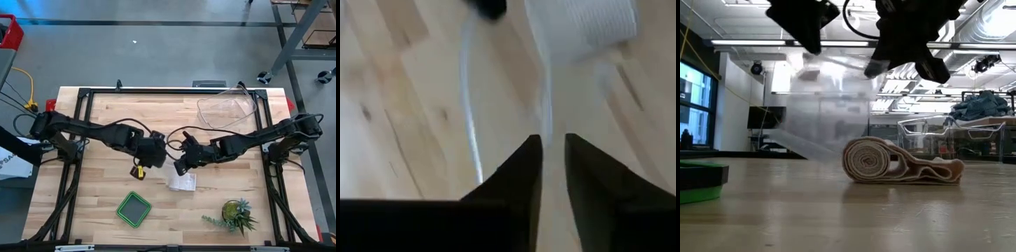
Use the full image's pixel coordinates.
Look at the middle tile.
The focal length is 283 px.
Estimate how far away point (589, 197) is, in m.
0.080
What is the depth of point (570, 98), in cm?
27.2
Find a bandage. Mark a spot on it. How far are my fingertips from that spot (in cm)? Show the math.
Where the fingertips would meet: pixel (553, 147), depth ≈ 11.0 cm
Bandage: pixel (585, 4), depth ≈ 23.3 cm
Forward = object depth − fingertip depth = 23.3 − 11.0 = 12.3 cm
Right of the fingertips ≈ 3.9 cm
Down from the fingertips ≈ -9.6 cm
Distance = √(forward² + right² + down²) = √(12.3² + 3.9² + (-9.6)²) = 16.1 cm
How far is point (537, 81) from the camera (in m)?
0.279
